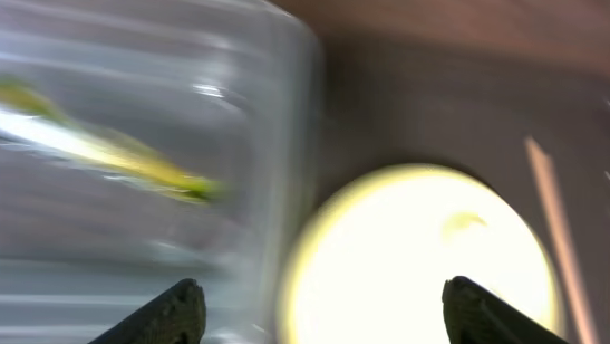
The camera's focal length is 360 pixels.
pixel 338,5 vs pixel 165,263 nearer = pixel 165,263
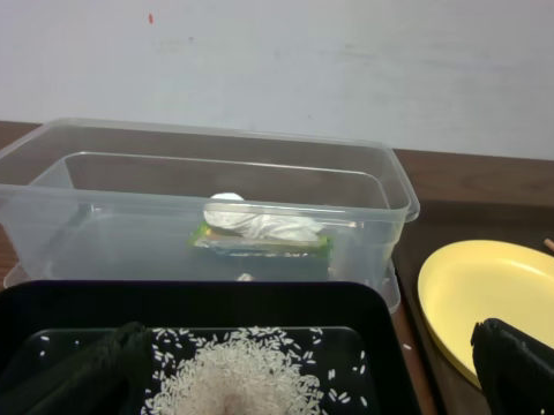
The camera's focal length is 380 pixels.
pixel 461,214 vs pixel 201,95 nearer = pixel 461,214
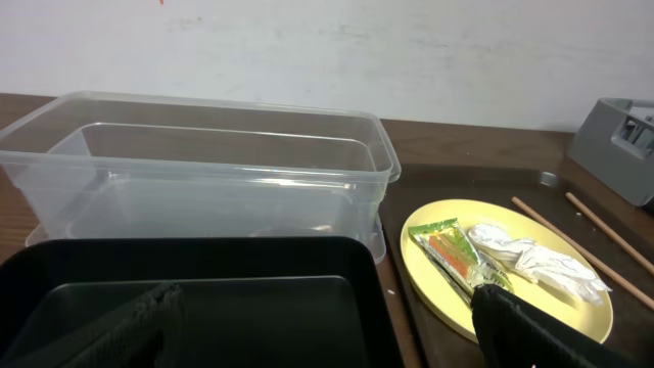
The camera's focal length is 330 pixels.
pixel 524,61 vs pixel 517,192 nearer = pixel 517,192
